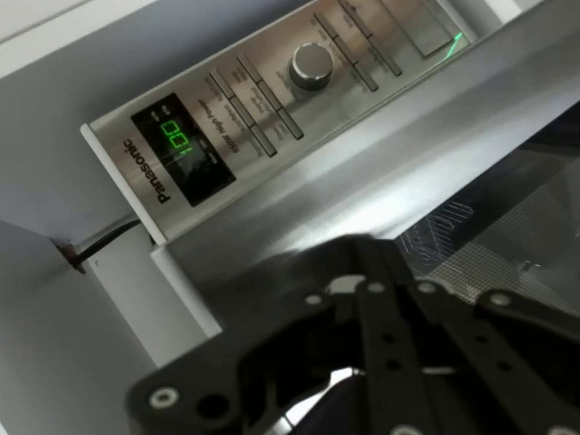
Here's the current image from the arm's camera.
How far away from the viewer does pixel [74, 57] sit (cm)? Just the number.
Answer:
27.8
Compute the norm of the vector from pixel [360, 220] to pixel [369, 354]. I need it in cm. Just the number.
Answer:
11.3
Report the depth value at pixel [375, 379]. I need it in cm. Just the number.
Answer:
8.3
How far away from the viewer does pixel [269, 143] sit (cm)? Just the number.
Answer:
27.3
